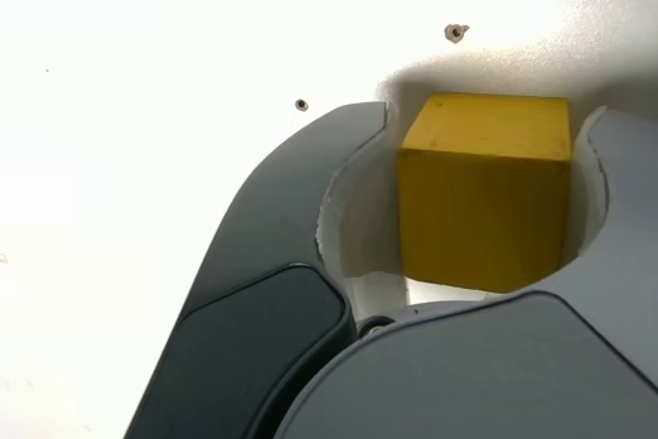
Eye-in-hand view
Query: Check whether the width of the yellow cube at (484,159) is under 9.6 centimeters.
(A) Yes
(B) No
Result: A
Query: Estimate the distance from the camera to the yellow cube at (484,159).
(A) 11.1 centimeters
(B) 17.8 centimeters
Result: A
